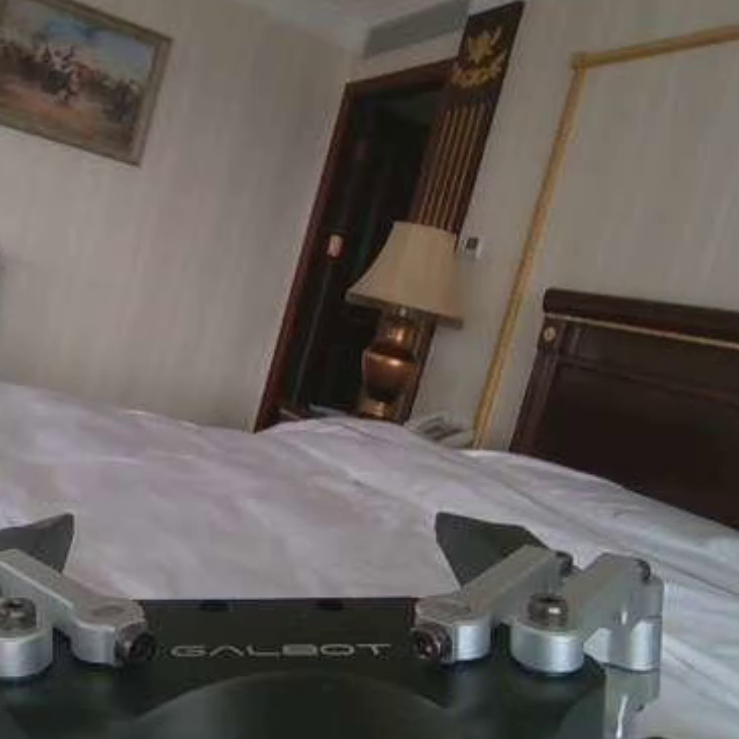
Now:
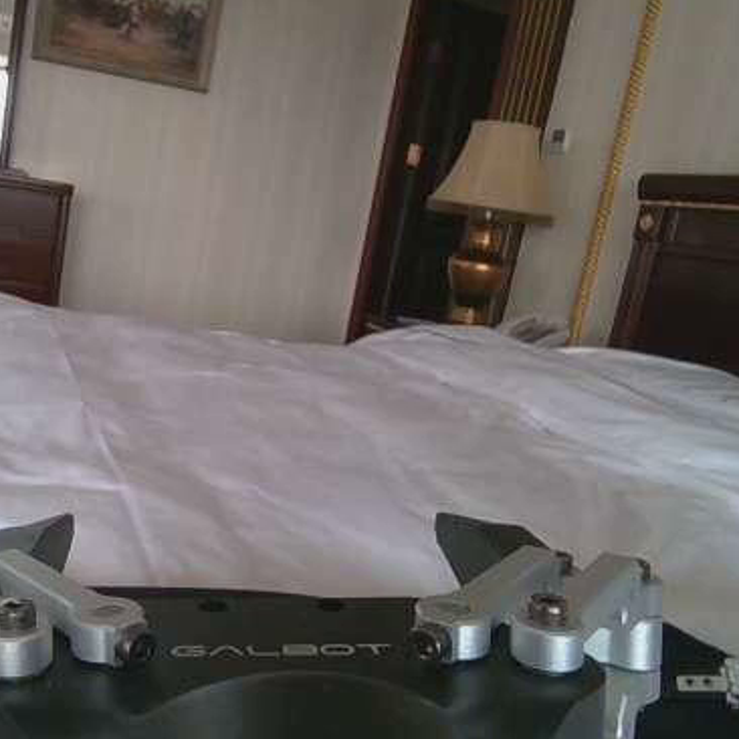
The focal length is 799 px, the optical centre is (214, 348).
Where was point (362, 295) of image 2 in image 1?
[275, 380]
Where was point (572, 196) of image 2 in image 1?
[482, 302]
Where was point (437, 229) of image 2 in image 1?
[352, 321]
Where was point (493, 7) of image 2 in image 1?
[417, 116]
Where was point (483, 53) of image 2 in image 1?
[405, 157]
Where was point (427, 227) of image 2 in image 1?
[342, 318]
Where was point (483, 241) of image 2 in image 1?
[397, 337]
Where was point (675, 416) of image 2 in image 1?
[576, 533]
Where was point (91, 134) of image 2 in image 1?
[19, 194]
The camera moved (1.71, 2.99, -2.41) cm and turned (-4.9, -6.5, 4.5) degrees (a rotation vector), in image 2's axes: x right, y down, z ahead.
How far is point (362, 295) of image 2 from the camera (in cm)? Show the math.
Match in image 1: (275, 380)
Lens distortion: small
Without the rotation = (275, 380) rotated by (4.9, 6.5, -4.5) degrees = (367, 303)
Shift in y = 303 - 295 = 8 px, too small to triangulate
Depth by eye ~ 408.3 cm
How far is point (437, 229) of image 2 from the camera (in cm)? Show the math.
Match in image 1: (352, 321)
Lens distortion: small
Without the rotation = (352, 321) rotated by (4.9, 6.5, -4.5) degrees = (444, 236)
Shift in x = 444 - 437 = 7 px, too small to triangulate
Depth by eye ~ 399.3 cm
